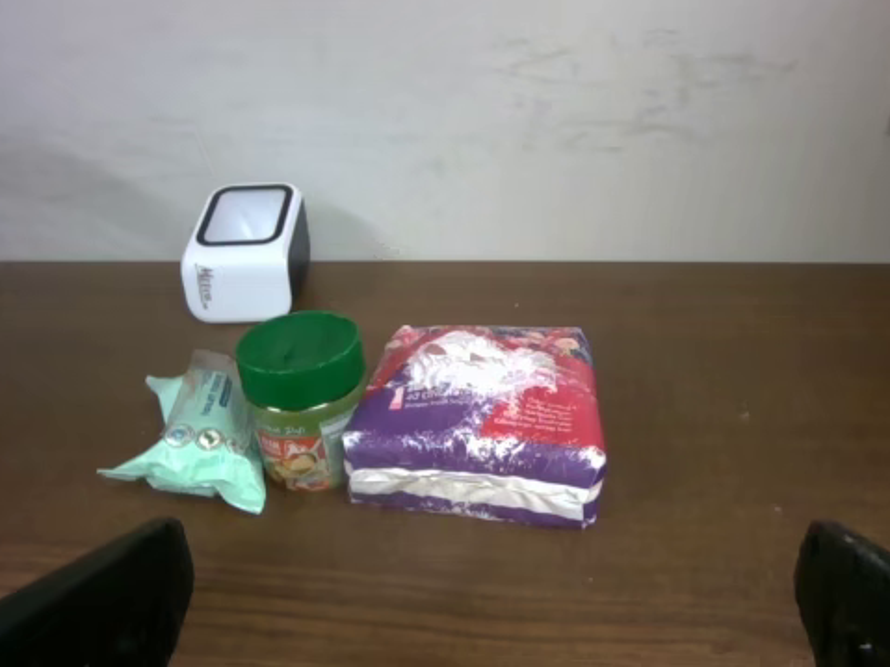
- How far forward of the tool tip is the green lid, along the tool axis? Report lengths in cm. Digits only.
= 20.4
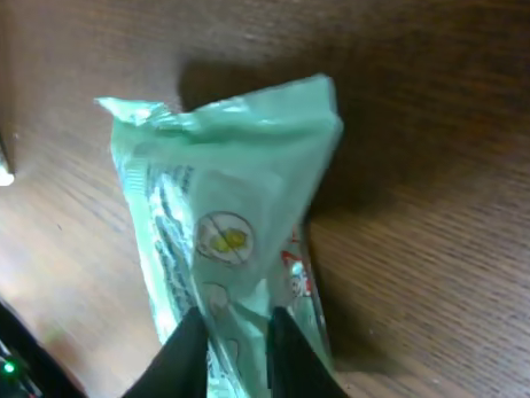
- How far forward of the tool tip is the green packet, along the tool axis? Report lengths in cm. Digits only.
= 1.4
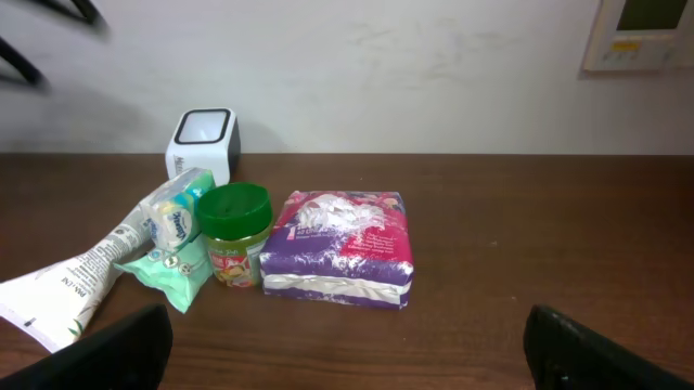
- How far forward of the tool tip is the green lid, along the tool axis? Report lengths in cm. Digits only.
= 20.4
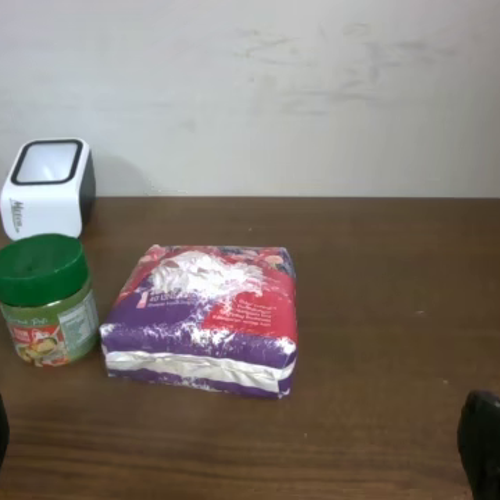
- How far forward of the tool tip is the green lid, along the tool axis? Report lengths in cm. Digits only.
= 20.5
